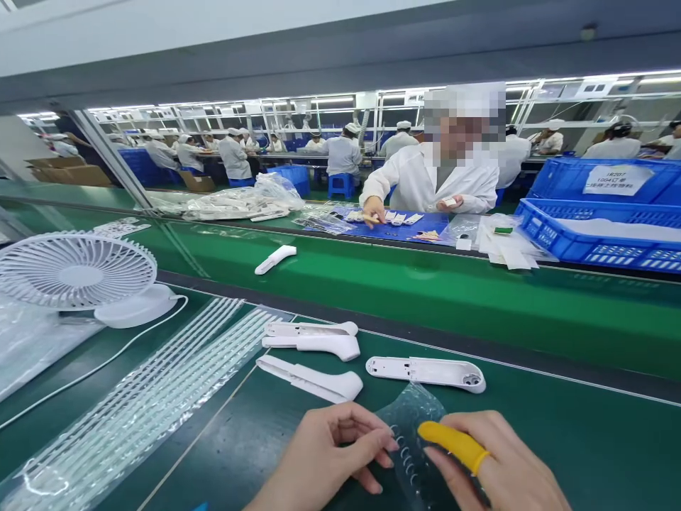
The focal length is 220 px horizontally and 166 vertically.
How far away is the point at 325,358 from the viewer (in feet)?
1.06

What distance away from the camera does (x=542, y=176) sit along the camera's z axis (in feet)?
4.71

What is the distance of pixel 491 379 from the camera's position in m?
0.28

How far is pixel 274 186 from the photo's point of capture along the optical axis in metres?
0.83

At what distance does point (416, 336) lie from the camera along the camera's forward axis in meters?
0.34

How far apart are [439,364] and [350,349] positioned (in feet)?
0.39

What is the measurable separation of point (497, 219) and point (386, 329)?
630mm

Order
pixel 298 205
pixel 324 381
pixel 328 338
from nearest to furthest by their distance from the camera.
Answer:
pixel 324 381 < pixel 328 338 < pixel 298 205

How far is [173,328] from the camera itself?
39.6 cm

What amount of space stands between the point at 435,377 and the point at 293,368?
0.606 feet

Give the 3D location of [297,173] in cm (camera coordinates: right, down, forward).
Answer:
(-59.8, -156.3, 314.8)

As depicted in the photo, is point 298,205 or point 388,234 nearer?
point 388,234

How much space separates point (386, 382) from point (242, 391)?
0.18 m

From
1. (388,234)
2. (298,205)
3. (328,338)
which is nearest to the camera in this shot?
(328,338)

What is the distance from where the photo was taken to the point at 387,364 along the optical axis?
0.970 ft

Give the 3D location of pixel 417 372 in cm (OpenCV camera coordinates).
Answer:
(10.2, 20.2, 28.3)

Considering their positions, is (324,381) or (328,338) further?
(328,338)

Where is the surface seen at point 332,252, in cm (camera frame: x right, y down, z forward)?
(-2.0, -1.3, 62.2)

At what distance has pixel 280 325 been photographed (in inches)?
14.25

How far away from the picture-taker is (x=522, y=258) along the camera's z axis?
1.669ft

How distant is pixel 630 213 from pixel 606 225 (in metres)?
0.10

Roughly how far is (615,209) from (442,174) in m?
0.59
